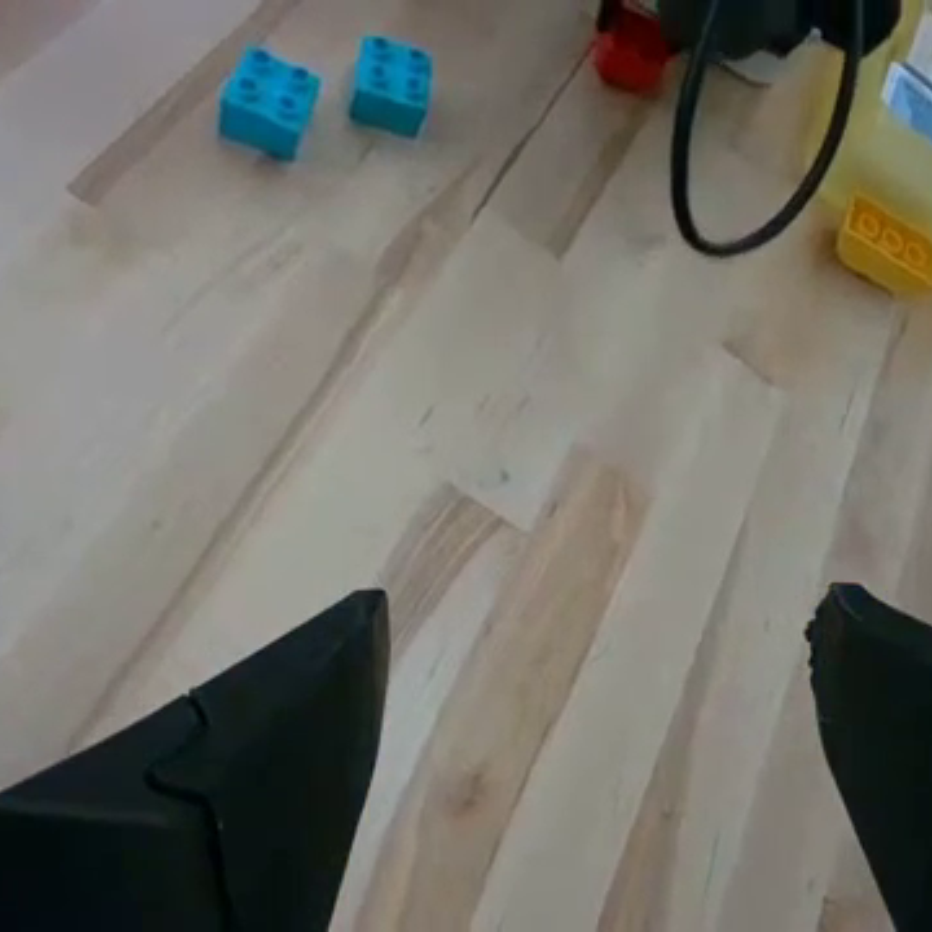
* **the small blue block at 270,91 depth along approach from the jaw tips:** 27.3 centimeters
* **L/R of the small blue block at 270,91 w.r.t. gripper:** left
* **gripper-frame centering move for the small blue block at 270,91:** left: 11.3 centimeters; up: 8.5 centimeters
